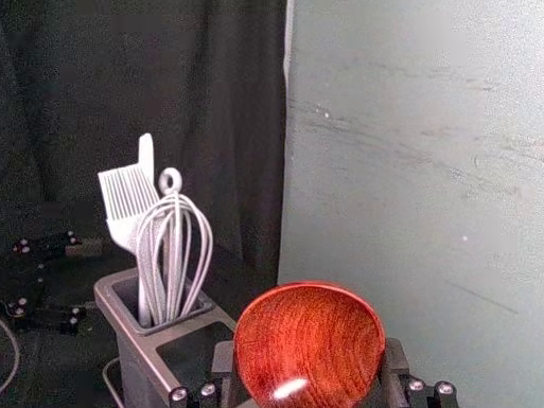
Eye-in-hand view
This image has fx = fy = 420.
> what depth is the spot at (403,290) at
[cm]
80.1cm.
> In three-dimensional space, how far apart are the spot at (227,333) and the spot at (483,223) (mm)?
540mm.
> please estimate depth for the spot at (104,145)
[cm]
80.8cm.
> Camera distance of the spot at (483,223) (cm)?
65.6cm.
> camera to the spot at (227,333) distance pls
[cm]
26.0cm.
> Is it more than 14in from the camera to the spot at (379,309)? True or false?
True.
